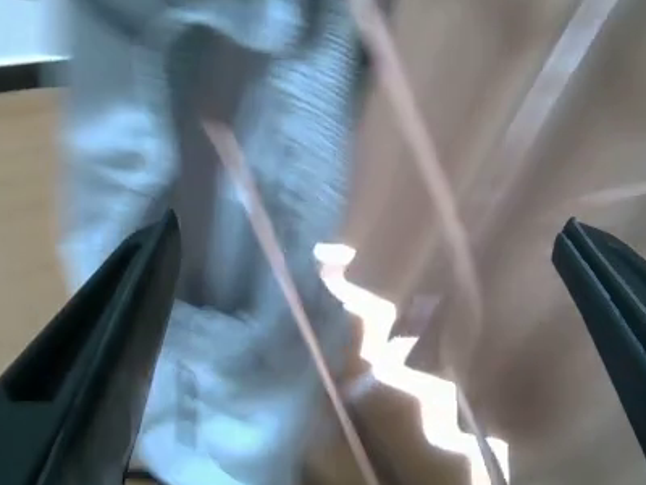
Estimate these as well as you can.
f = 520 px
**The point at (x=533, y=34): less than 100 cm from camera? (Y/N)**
Y.

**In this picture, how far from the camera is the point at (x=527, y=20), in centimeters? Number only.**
62.8

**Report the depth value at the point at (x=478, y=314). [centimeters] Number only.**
93.3

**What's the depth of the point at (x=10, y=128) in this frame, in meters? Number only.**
1.470

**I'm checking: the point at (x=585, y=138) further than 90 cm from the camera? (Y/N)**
N.

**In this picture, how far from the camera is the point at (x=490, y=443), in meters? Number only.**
1.044

